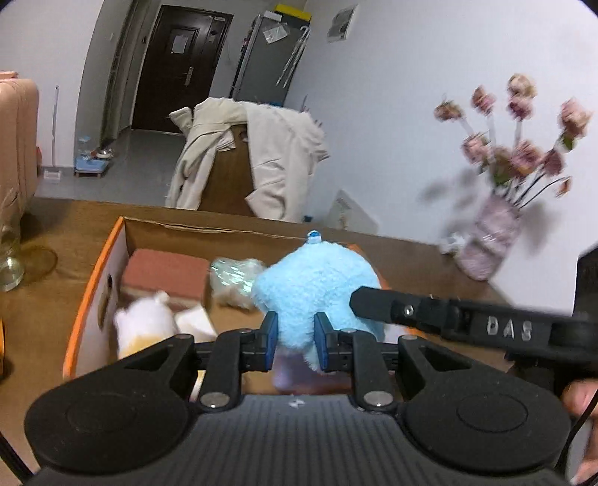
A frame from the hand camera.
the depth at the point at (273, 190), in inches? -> ~39.8 in
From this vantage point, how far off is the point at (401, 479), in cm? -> ~3.4 cm
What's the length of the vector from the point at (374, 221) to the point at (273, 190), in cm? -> ~52.5 cm
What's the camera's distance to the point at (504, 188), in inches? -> ~22.8 in
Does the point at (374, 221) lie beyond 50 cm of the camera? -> yep
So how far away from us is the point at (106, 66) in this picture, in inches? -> ~75.3 in
